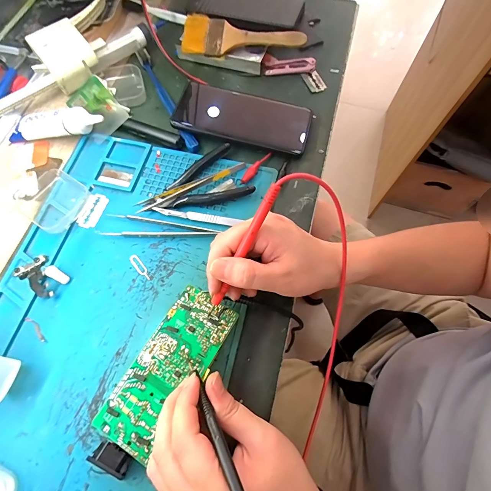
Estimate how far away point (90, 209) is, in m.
0.335
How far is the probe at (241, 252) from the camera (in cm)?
24.3
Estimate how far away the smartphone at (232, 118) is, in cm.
37.0
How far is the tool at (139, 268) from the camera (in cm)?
31.0
